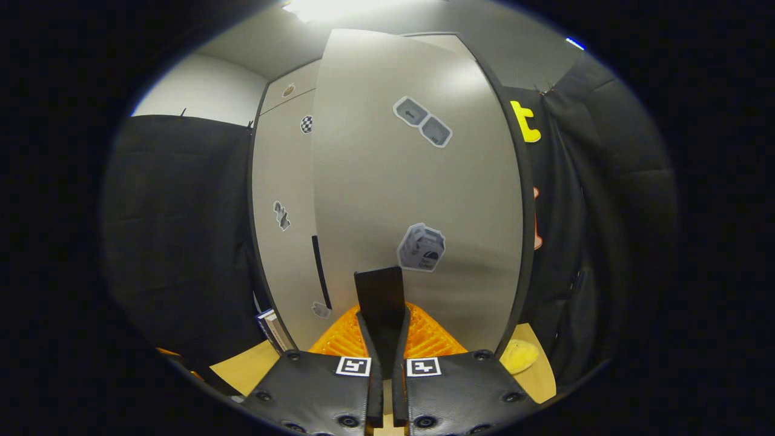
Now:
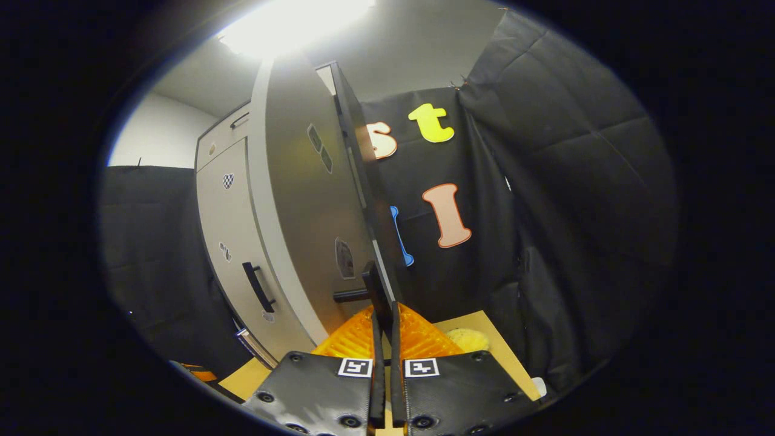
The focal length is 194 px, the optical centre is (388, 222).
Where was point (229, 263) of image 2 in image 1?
[284, 232]
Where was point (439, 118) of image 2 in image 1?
[527, 119]
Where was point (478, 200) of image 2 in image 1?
[552, 209]
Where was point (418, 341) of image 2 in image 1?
on the gripper
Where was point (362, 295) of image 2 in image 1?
on the gripper
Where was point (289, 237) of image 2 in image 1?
moved
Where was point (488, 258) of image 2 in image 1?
[548, 271]
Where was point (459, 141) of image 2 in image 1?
[544, 145]
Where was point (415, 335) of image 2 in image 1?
on the gripper
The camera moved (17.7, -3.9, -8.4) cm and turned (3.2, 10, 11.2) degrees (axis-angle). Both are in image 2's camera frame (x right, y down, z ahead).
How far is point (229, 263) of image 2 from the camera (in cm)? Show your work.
Match in image 1: (284, 232)
Lens distortion: too large to triangulate
Depth by eye ≈ 37.7 cm
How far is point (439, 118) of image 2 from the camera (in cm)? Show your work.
Match in image 1: (527, 119)
Lens distortion: too large to triangulate
Depth by eye ≈ 86.0 cm
